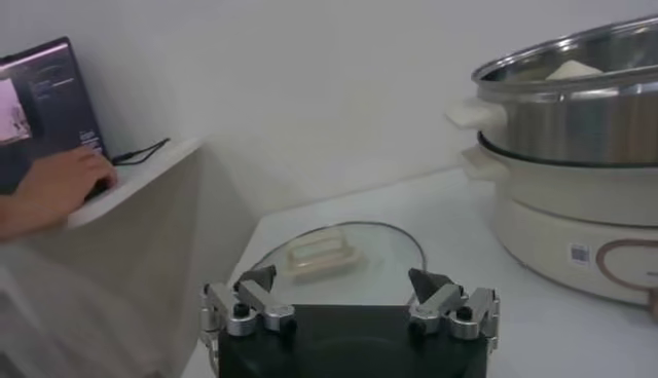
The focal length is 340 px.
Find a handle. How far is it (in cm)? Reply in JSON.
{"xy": [478, 114], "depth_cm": 33.3}
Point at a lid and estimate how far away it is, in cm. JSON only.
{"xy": [345, 263], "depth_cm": 46.0}
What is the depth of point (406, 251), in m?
0.486
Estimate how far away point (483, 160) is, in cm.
36.8
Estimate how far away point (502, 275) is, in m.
0.394
